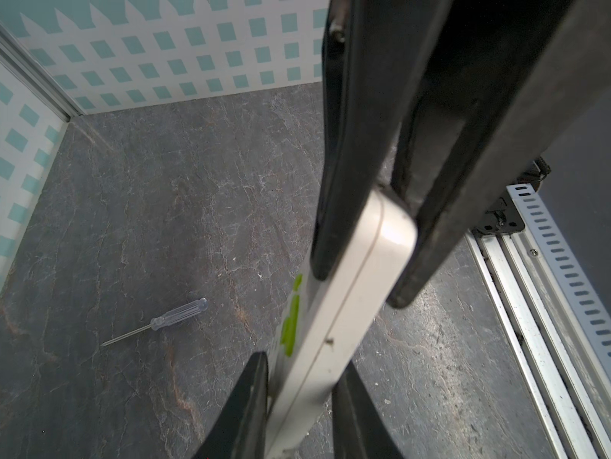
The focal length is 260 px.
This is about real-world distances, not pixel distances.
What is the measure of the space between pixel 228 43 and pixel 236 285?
438mm

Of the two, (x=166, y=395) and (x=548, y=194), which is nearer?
(x=166, y=395)

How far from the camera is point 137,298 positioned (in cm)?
36.6

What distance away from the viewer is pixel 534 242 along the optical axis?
371mm

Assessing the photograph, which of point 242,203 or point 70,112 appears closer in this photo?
point 242,203

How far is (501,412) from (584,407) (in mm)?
89

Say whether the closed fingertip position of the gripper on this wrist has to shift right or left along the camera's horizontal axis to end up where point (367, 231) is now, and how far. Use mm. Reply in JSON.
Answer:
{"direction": "right", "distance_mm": 18}

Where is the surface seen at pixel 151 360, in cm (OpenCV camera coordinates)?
(-20.1, 15.9, 33.3)

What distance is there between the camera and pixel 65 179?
459 millimetres

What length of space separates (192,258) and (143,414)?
186 mm

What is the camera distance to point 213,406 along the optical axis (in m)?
0.310

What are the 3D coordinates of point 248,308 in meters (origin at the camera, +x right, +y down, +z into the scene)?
(-0.079, 0.101, 0.354)

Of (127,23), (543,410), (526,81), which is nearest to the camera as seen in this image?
(526,81)

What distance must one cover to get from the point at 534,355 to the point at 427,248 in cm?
38.1

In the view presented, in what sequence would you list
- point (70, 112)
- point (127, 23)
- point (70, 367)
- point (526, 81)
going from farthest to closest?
point (70, 112), point (127, 23), point (70, 367), point (526, 81)

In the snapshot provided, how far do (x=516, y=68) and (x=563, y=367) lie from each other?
41.3 cm

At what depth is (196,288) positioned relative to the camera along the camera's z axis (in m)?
0.368

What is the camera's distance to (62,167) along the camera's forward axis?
0.472 metres

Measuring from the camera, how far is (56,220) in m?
0.424

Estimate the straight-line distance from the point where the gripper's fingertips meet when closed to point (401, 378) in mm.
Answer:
275

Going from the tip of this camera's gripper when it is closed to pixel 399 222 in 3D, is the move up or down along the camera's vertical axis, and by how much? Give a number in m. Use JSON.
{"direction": "up", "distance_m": 0.050}

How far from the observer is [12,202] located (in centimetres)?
44.2

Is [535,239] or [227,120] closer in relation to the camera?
[535,239]

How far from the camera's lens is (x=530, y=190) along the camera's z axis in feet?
1.324

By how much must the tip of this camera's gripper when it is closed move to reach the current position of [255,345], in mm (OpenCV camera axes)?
(-62, 92, 239)

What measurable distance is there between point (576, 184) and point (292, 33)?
0.538 metres

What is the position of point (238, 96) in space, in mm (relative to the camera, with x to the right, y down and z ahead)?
(-141, -261, 528)
